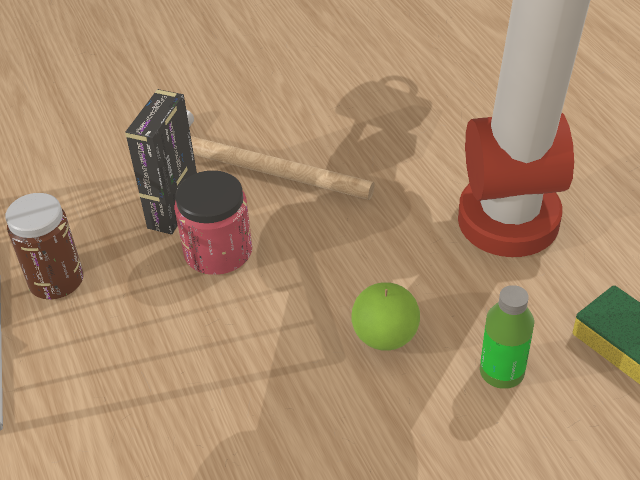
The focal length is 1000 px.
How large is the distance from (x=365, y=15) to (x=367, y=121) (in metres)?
0.273

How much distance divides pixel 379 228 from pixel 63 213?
40.0cm

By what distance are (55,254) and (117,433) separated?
0.231 m

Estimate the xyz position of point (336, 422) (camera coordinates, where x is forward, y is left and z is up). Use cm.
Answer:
(110.1, -1.8, -20.1)

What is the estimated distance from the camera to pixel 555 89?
1.080m

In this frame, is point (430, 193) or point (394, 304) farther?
point (430, 193)

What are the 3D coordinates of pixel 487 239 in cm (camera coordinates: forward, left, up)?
(124.9, -20.9, 0.1)

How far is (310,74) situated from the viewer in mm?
1541

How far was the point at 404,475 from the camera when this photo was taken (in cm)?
105.3

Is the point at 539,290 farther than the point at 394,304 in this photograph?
Yes

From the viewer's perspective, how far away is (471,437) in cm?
108.2

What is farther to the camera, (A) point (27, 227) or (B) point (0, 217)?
(B) point (0, 217)

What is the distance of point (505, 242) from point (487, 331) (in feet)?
0.633

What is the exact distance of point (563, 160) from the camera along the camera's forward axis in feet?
3.860

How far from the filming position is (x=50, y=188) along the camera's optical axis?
1.382m

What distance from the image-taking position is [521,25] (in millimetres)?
1023

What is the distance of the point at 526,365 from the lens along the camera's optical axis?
1.120 meters
